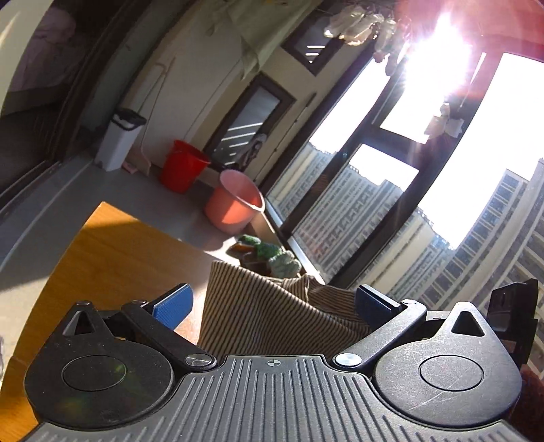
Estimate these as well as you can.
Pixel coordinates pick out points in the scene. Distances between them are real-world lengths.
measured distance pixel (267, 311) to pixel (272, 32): 190 centimetres.
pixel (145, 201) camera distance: 148 centimetres.
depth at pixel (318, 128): 221 centimetres.
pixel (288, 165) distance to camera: 232 centimetres.
